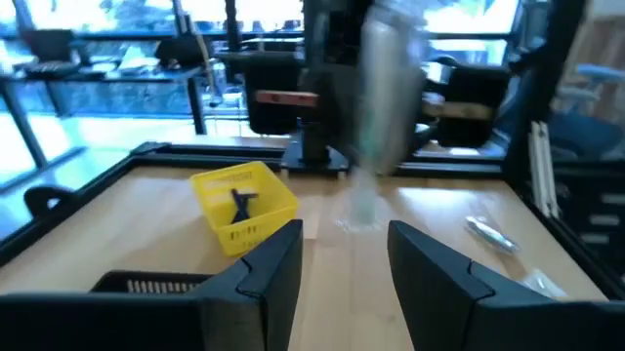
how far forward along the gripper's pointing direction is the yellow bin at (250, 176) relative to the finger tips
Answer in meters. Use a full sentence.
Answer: Along the gripper's pointing direction, the yellow bin at (250, 176) lies ahead of the fingertips by 0.386 m.
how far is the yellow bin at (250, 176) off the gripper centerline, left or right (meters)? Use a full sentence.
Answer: In the left-right direction, the yellow bin at (250, 176) is displaced from the claw by 0.117 m left.
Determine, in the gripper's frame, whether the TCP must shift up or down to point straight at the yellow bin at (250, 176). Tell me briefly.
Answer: You'd move down.
